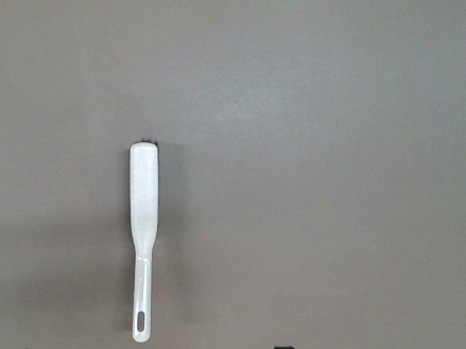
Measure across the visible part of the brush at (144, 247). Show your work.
Physical size ~ 27.2 cm
Edges: (144, 142), (144, 342)
Size in the image = 342 - 142 = 200 px
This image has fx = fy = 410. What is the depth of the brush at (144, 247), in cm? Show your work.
Depth = focal length * physical size / size in the image = 410 * 27.2 / 200 = 55.8 cm
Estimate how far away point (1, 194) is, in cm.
61.6
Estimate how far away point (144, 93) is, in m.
0.59
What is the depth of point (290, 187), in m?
0.61
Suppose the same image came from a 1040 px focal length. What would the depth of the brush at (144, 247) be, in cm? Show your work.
Depth = focal length * physical size / size in the image = 1040 * 27.2 / 200 = 141.4 cm
